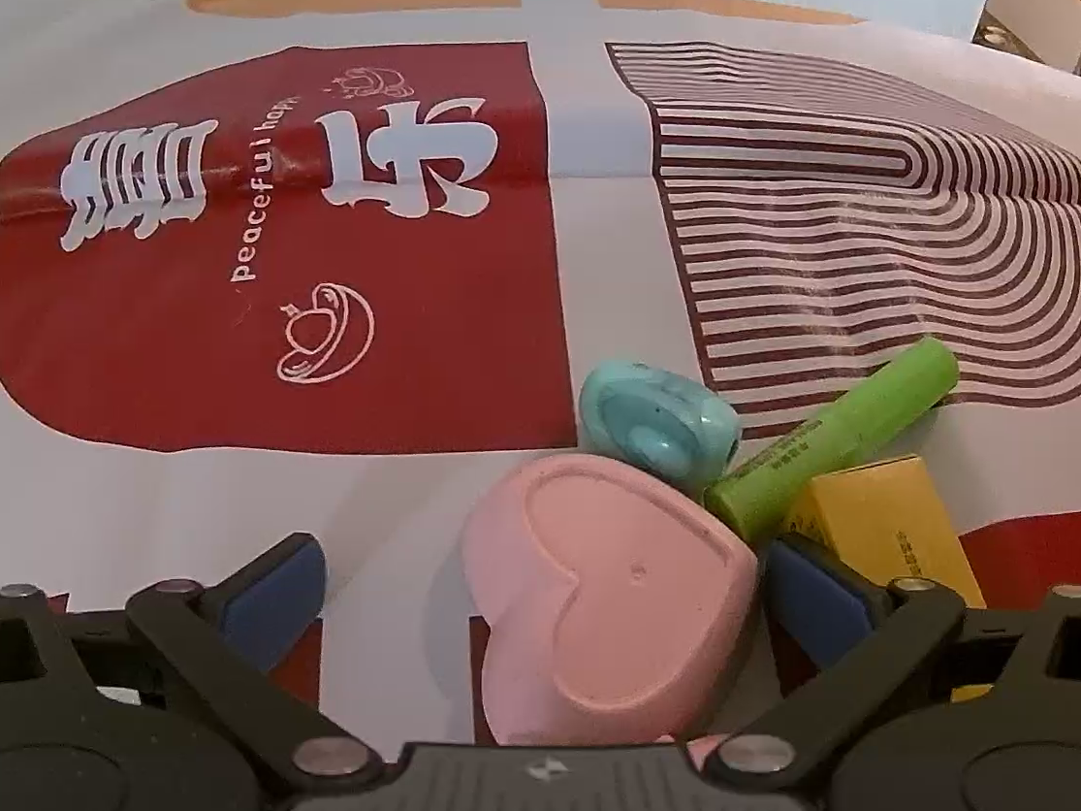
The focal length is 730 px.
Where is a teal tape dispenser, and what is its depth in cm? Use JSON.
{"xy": [655, 421], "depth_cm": 16.5}
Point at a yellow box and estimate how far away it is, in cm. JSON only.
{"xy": [880, 525], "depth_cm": 13.7}
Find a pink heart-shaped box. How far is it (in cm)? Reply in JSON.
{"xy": [613, 604], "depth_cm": 13.5}
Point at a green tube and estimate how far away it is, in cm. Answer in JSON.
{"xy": [834, 440], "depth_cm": 16.7}
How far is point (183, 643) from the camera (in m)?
0.077
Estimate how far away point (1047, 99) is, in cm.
33.7
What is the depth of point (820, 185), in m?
0.246
